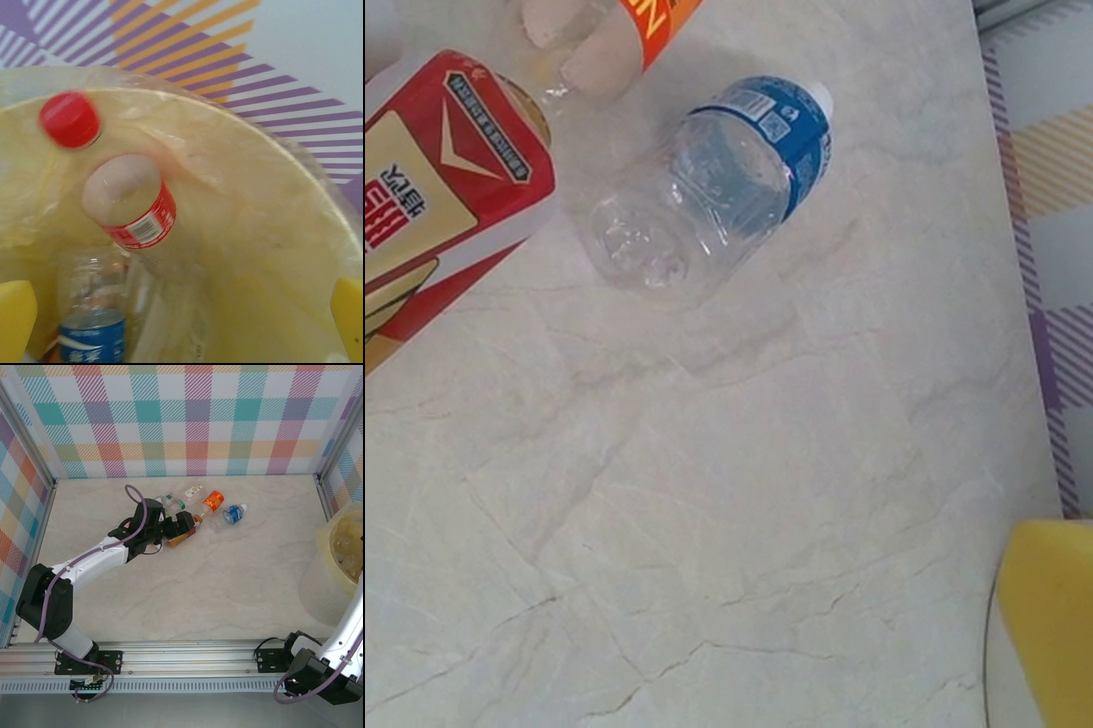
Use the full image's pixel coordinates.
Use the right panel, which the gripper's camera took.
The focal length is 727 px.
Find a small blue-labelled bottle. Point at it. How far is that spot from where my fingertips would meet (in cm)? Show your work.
Where the fingertips would meet: at (636, 562), depth ≈ 9.3 cm
Small blue-labelled bottle: at (725, 185), depth ≈ 31.4 cm
Forward = object depth − fingertip depth = 31.4 − 9.3 = 22.1 cm
Right of the fingertips ≈ 4.0 cm
Down from the fingertips ≈ -8.0 cm
Total distance = √(forward² + right² + down²) = √(22.1² + 4.0² + (-8.0)²) = 23.8 cm
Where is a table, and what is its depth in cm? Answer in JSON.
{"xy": [827, 471], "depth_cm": 38.5}
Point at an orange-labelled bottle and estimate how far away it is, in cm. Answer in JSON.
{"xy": [633, 0], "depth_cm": 27.3}
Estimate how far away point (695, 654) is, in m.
0.305
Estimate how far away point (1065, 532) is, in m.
0.083
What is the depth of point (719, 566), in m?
0.324
